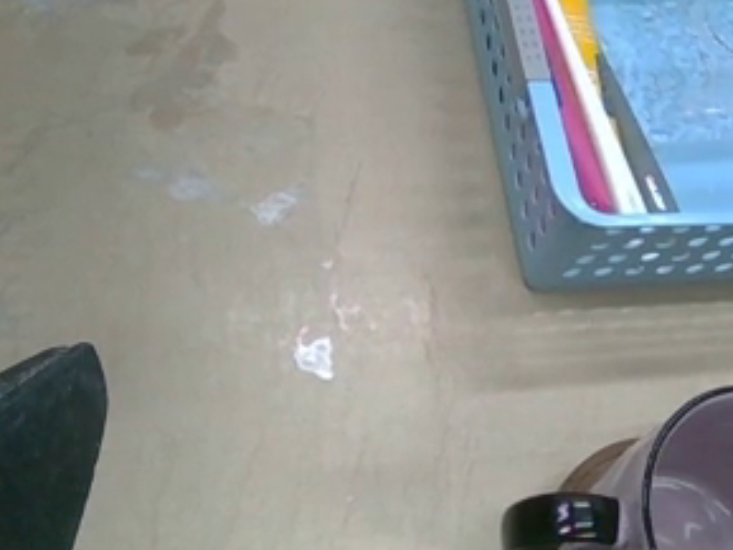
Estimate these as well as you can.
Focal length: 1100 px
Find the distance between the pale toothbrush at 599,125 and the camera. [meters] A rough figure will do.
0.49

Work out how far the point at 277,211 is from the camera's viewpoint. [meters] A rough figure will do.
0.48

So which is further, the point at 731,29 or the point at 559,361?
point at 731,29

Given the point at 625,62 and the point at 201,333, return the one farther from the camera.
point at 625,62

